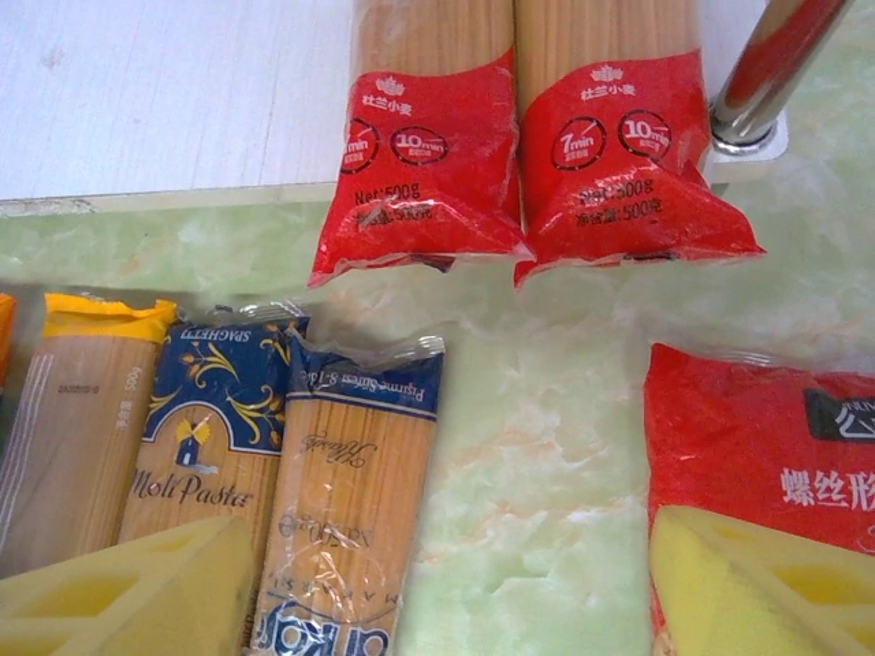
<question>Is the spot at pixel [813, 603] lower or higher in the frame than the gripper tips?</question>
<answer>The spot at pixel [813, 603] is lower in the frame.</answer>
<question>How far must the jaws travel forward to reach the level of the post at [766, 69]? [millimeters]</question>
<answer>Roughly 134 mm ahead of the tips.</answer>
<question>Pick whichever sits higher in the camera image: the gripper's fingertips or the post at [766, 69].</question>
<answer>The post at [766, 69] is higher in the camera image.</answer>
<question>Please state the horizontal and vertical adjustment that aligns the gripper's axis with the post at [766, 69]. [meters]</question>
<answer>It's 0.111 m right and 0.077 m up in the gripper's frame.</answer>
